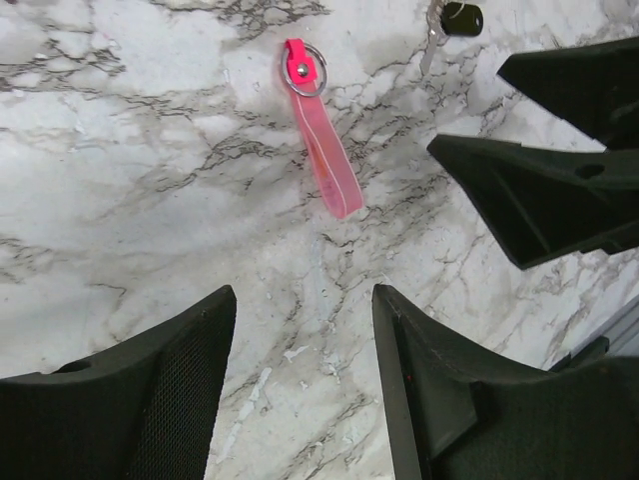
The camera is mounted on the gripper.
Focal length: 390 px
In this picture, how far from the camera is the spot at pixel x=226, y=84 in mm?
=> Estimated at 203 mm.
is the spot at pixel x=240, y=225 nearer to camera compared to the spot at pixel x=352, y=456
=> yes
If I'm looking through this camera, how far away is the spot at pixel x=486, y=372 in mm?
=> It's roughly 66 mm from the lens.
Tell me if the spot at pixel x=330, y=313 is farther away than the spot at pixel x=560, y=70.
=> yes
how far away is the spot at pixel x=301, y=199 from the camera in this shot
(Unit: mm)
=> 238 mm, roughly.
